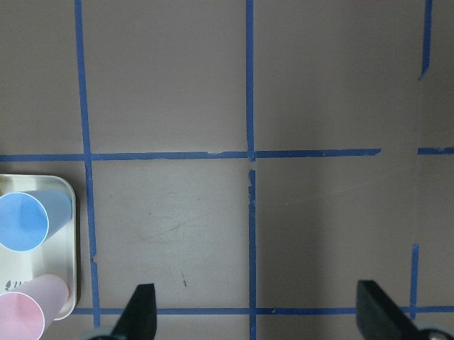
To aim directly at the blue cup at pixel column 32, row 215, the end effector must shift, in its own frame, down.
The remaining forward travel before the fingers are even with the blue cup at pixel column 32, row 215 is 12.2 in.
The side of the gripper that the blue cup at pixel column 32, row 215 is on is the left.
